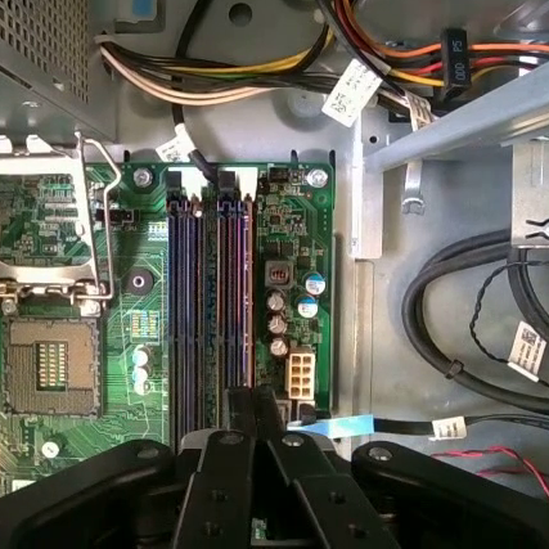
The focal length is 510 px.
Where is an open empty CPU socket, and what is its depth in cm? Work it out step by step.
Location: (49, 363)
Opposite edges: (7, 367), (98, 367)
Apparent size = 98 - 7 = 91 px
Physical size ≈ 4.0 cm
Depth = focal length * physical size / apparent size = 510 * 4.0 / 91 = 22.4 cm
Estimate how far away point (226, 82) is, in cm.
20.8
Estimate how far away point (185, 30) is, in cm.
21.6
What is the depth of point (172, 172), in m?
0.20
